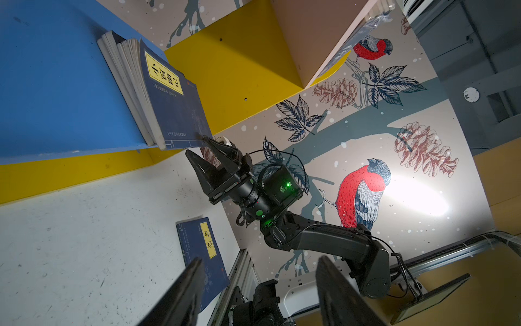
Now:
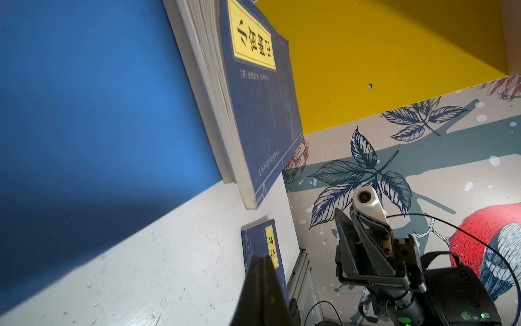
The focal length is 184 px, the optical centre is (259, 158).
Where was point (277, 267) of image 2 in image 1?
[215, 255]
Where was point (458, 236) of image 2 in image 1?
[339, 199]
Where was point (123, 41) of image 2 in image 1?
[84, 69]
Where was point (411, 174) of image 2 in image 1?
[304, 163]
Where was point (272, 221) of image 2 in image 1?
[206, 218]
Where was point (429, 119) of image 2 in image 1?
[306, 124]
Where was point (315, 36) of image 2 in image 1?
[208, 72]
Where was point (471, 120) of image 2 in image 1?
[327, 122]
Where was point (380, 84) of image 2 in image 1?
[250, 97]
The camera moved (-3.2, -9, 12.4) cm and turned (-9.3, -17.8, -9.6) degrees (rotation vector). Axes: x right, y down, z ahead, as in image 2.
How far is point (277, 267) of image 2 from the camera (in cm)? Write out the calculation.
Match in image 1: (215, 255)
Lens distortion: small, but non-square pixels can throw off triangulation
Estimated depth ≈ 44.3 cm
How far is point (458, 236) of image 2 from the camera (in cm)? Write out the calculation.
Match in image 1: (339, 199)
Lens distortion: small, but non-square pixels can throw off triangulation
Estimated depth ≈ 50.6 cm
